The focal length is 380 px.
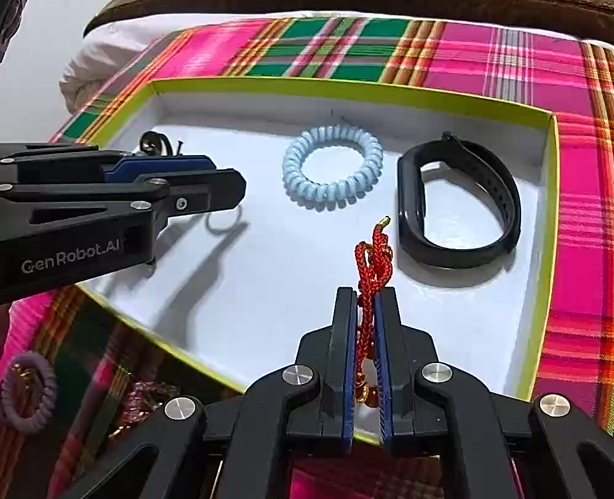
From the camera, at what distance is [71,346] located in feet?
0.596

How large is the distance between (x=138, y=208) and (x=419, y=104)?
0.450 feet

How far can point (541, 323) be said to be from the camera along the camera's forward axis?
96mm

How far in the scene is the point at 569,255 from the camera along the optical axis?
133 mm

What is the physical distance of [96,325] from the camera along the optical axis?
0.605 ft

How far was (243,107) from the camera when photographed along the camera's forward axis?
23.1cm

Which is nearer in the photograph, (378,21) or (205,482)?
(205,482)

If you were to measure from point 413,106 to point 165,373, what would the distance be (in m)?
0.174

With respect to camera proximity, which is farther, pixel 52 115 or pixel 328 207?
pixel 52 115

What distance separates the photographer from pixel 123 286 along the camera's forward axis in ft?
0.625

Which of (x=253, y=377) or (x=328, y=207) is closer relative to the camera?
(x=253, y=377)

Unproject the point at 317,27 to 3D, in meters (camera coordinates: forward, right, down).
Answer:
(0.292, 0.004, -0.193)

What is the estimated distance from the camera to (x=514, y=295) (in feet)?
0.439

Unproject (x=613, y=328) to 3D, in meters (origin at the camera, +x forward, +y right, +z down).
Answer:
(0.111, 0.118, 0.036)

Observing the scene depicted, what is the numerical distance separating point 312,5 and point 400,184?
384 mm

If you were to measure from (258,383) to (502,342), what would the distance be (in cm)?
9.5

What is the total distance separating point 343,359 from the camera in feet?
0.283

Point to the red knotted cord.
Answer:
[372, 278]
